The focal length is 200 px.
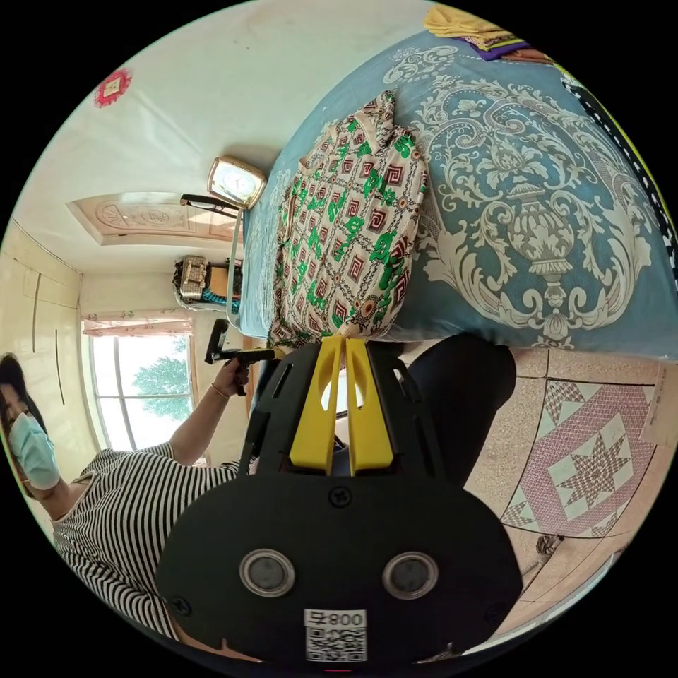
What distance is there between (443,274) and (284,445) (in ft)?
0.883

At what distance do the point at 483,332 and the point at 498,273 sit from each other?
3.13 inches

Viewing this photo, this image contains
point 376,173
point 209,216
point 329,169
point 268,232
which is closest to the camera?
point 376,173

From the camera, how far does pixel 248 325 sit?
3.920ft

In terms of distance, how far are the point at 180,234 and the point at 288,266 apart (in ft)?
8.363

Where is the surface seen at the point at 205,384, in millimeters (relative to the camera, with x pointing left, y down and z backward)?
(2671, 806, -3291)

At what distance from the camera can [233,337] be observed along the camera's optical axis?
139.10 inches

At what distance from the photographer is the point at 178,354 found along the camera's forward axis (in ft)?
10.052

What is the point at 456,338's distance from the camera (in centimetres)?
24.9

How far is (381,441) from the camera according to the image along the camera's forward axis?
0.213 feet

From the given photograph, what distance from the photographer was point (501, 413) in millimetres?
632

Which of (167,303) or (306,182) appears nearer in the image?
(306,182)

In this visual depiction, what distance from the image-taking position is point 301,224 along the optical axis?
62.4 cm

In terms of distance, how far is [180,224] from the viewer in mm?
1650

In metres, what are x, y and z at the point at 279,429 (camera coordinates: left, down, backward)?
(0.023, 0.031, -0.067)

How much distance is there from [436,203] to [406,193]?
0.074m

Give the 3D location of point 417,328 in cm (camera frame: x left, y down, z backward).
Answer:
(-12.0, -2.4, -30.0)

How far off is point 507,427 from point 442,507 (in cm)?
92.0

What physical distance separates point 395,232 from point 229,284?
1.496 meters

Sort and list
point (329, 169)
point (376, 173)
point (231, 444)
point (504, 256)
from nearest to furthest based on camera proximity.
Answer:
point (504, 256), point (376, 173), point (329, 169), point (231, 444)

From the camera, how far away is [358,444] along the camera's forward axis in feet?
0.211

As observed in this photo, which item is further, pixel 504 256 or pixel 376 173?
pixel 376 173
